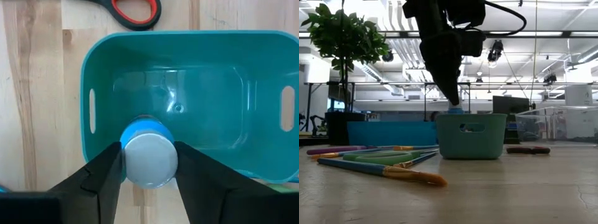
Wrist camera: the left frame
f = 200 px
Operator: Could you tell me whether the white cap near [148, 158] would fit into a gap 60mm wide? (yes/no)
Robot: yes
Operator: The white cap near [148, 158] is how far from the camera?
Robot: 94mm
